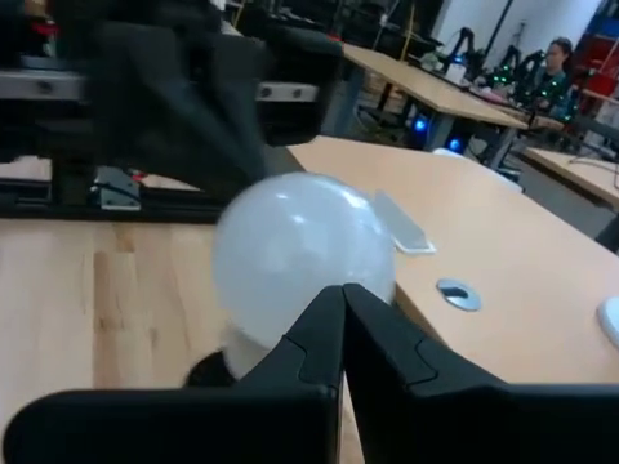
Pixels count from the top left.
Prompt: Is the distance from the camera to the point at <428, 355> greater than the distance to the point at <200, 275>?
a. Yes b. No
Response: b

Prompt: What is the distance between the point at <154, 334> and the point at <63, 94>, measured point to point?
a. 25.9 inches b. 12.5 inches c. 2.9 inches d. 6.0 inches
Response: b

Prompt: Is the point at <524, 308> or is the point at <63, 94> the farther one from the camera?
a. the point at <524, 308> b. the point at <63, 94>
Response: a

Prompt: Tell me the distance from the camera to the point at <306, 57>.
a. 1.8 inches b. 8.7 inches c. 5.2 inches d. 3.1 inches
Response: b

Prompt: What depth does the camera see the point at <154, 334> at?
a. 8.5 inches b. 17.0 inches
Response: b

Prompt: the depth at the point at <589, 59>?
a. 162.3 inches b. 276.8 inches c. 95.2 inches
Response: a

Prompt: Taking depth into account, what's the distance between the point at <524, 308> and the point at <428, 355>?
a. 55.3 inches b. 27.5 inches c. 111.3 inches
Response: b

